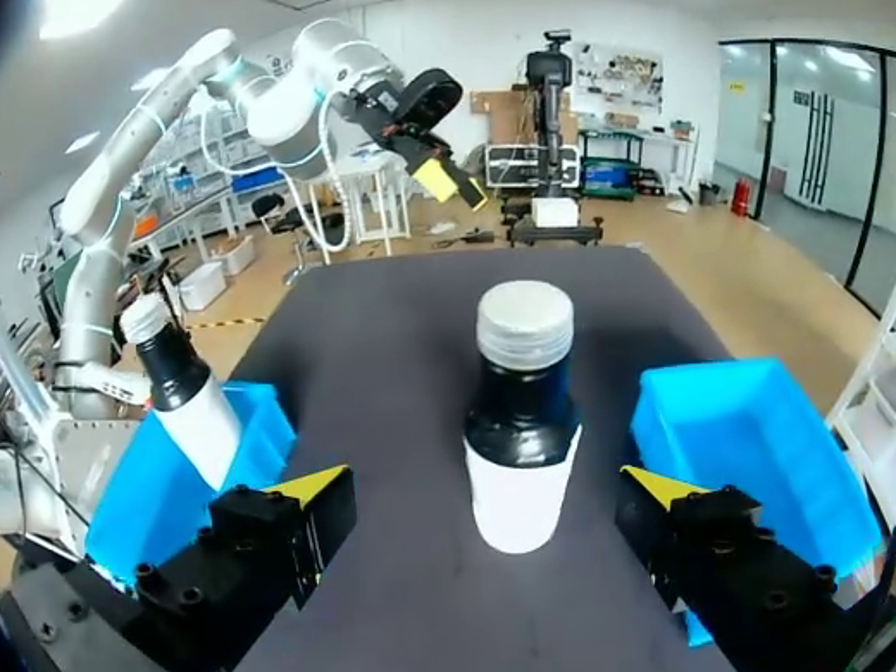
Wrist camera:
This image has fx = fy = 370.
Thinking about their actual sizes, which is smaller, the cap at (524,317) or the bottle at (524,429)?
the cap
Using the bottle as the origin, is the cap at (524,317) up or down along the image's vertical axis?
up
